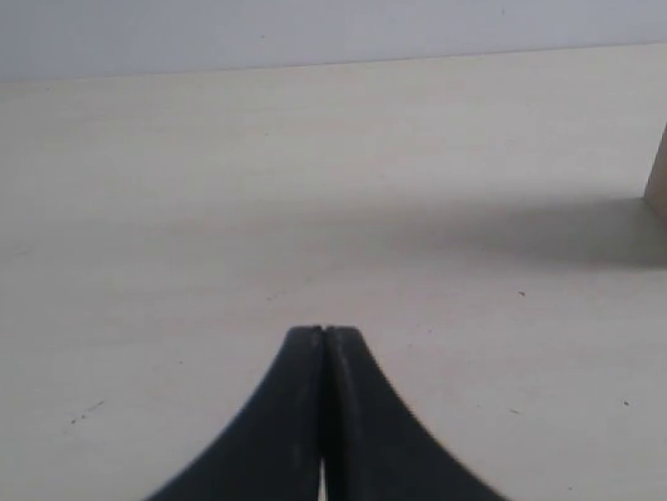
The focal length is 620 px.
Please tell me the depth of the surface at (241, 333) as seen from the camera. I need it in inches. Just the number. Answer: 14
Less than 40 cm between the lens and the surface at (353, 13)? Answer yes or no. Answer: no
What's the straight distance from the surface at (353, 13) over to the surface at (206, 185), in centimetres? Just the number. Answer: 27
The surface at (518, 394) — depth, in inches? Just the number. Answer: 13
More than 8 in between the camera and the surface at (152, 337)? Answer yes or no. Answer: yes
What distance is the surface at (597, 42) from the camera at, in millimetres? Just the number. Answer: 663
